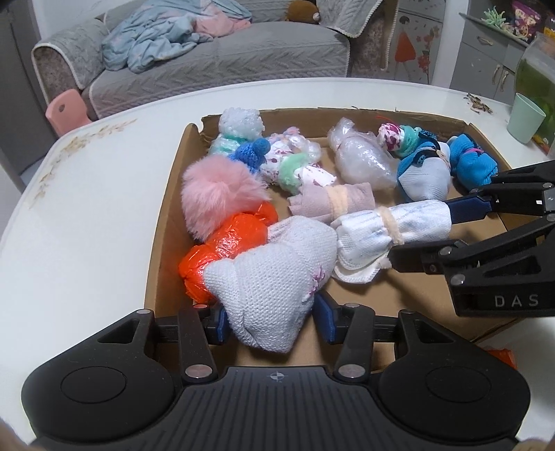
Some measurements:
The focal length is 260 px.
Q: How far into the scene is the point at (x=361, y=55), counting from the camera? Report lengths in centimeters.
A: The depth is 93.7 cm.
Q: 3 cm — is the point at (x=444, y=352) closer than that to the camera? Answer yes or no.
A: No.
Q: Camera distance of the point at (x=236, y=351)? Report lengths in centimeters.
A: Around 15.2 cm.
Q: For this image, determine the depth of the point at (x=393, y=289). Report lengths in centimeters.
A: Close to 17.3 cm.
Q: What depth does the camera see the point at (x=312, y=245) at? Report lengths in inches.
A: The camera is 5.9 in from the point at (x=312, y=245).
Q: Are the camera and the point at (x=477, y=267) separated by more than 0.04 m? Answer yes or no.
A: Yes.
